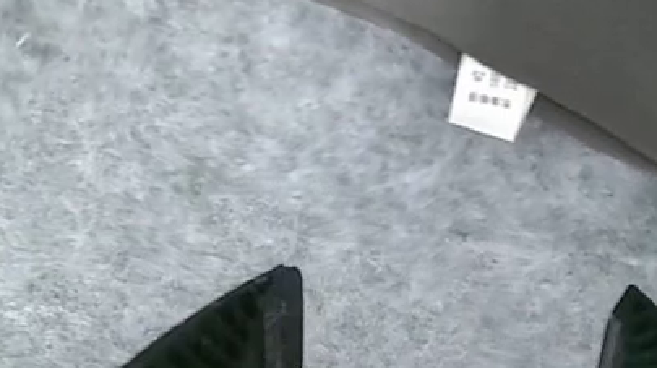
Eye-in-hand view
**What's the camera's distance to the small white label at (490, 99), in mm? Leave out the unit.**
152

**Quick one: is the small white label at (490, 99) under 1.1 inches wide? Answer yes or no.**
Yes

